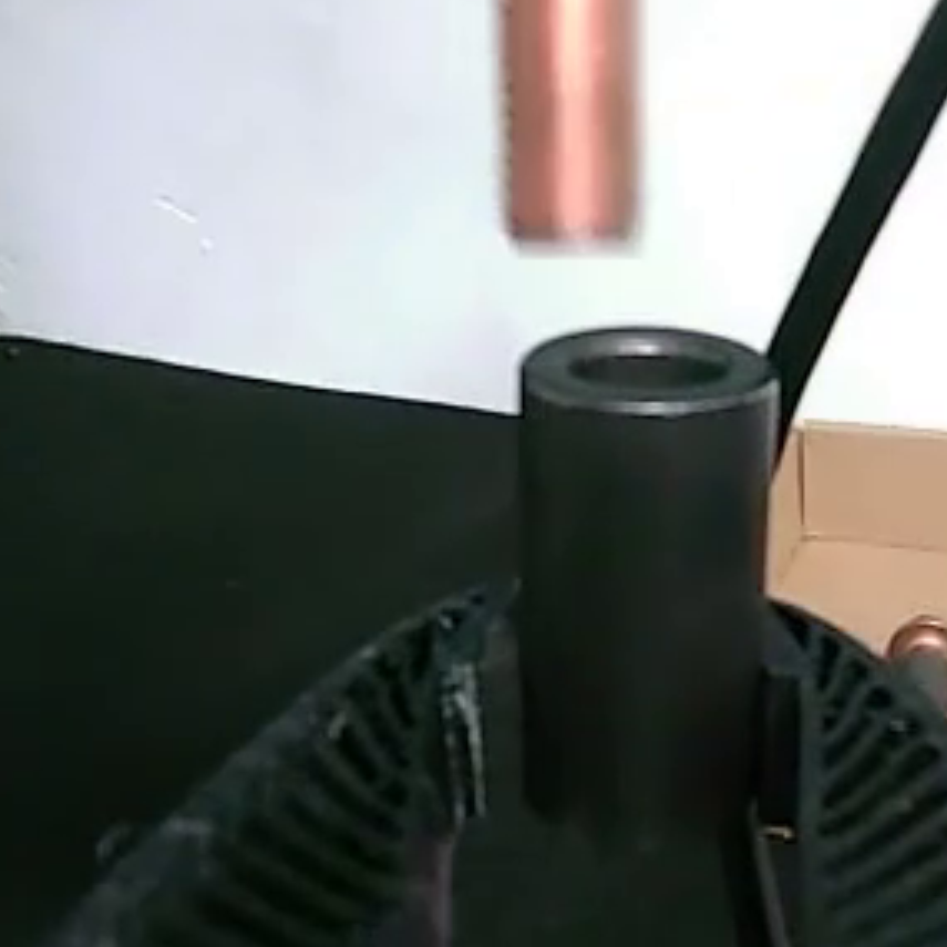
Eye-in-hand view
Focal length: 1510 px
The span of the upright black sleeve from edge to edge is 0.020 m.
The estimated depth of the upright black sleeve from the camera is 0.118 m.
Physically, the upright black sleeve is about 0.043 m in length.
